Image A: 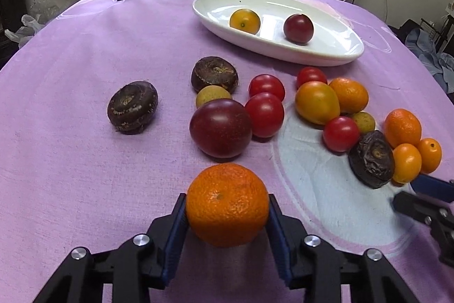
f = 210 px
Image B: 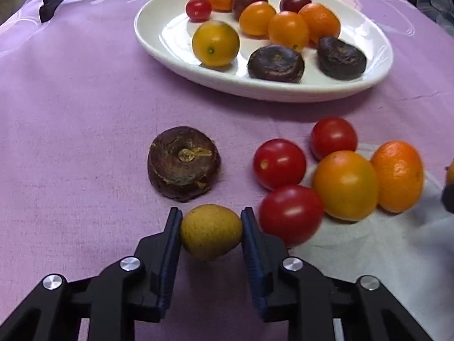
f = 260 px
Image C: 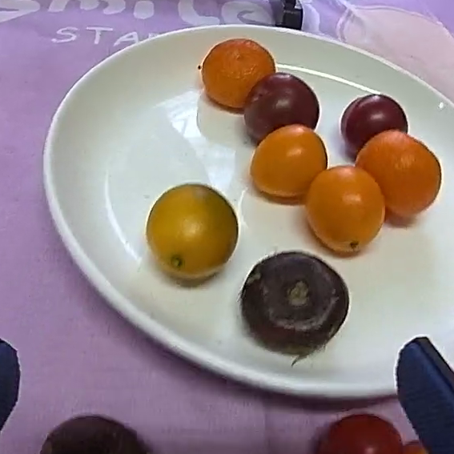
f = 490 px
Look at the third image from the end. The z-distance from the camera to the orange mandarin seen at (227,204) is 9.6 centimetres.
